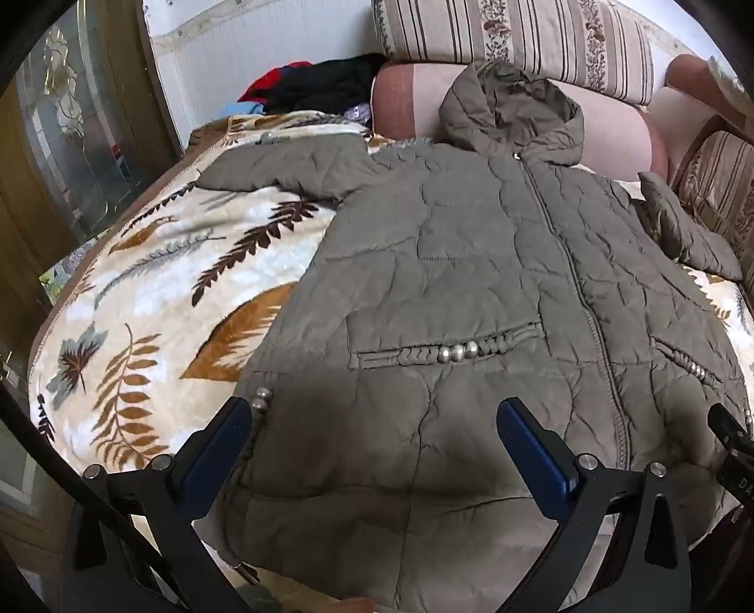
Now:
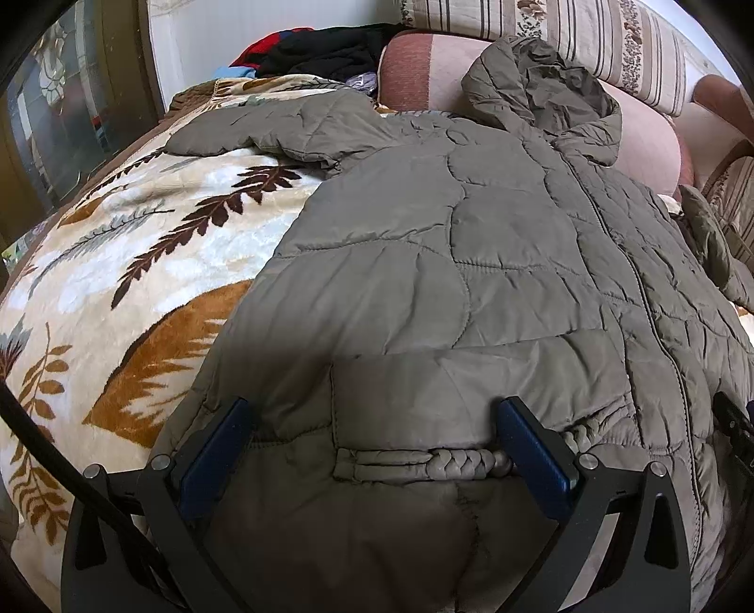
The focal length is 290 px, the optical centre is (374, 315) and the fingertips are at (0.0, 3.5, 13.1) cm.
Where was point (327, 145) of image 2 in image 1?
[336, 186]
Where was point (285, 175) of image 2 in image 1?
[307, 208]
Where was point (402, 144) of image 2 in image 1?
[390, 178]
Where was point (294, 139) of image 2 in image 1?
[311, 182]
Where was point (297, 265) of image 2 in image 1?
[325, 271]
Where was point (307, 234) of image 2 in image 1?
[329, 251]
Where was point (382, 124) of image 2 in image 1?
[374, 166]
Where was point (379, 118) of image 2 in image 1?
[371, 160]
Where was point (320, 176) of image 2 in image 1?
[332, 207]
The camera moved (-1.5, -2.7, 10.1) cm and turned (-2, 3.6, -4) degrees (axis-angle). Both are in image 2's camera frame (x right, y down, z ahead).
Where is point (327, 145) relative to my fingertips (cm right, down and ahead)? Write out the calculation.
Match in image 1: (336, 186)
Lens distortion: too large to triangulate
Depth ≈ 21.5 cm
Right of the camera ≈ -4.0 cm
Down from the camera ≈ -14.5 cm
From the fingertips = (right, down, depth) − fingertips = (-4.0, -14.5, 21.5) − (0.0, 3.5, 13.1) = (-4.0, -18.0, 8.4) cm
If I closed now, would that point be between the fingertips? no
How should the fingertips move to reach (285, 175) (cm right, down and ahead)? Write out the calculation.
Match in image 1: (307, 208)
Lens distortion: too large to triangulate
Depth ≈ 24.4 cm
Right of the camera ≈ -8.5 cm
Down from the camera ≈ -13.3 cm
From the fingertips = (right, down, depth) − fingertips = (-8.5, -13.3, 24.4) − (0.0, 3.5, 13.1) = (-8.5, -16.8, 11.3) cm
If I closed now, would that point be between the fingertips? no
